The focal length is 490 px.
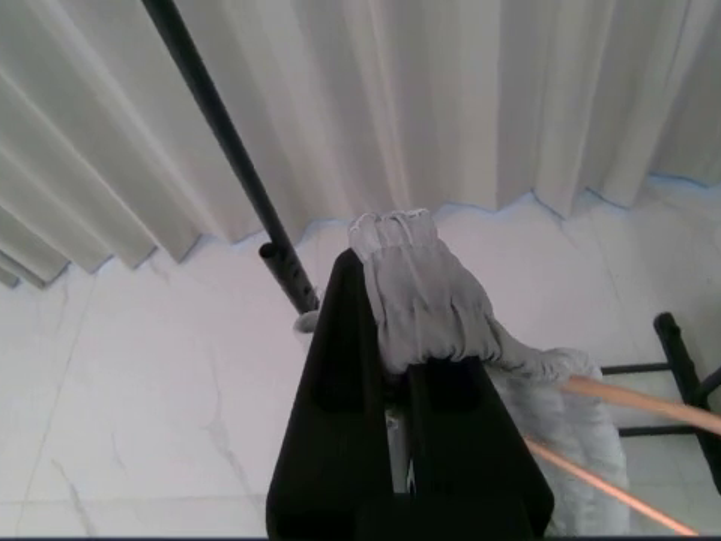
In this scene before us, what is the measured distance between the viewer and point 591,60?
3.396 feet

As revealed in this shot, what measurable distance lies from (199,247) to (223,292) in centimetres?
21.4

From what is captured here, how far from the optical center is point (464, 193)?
56.81 inches

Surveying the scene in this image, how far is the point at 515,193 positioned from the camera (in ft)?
4.679

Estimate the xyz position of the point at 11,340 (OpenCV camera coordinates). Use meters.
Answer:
(-1.160, 0.232, 1.538)

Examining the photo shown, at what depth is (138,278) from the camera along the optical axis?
1.579 metres

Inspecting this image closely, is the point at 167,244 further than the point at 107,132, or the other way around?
the point at 167,244

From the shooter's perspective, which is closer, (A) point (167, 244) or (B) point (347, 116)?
(B) point (347, 116)

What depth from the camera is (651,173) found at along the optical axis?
4.627 ft

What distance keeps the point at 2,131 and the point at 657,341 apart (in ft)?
5.405

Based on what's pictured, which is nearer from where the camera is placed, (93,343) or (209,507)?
(209,507)

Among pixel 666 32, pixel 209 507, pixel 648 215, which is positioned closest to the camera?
pixel 666 32

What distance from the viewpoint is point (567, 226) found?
141.1 centimetres

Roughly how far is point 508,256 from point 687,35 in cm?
62.8

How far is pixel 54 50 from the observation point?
3.350 feet

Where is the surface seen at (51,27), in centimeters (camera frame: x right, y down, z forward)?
(-63.6, -49.9, 95.9)

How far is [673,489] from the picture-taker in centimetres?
103.7

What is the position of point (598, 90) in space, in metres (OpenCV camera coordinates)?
(0.518, -0.394, 1.098)

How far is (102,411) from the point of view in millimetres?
1352

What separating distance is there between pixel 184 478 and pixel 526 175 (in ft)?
4.005

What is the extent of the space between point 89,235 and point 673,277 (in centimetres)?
166.9

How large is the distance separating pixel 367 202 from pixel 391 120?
12.77 inches

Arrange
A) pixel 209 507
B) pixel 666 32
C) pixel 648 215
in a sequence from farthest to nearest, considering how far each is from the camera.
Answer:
pixel 648 215 → pixel 209 507 → pixel 666 32
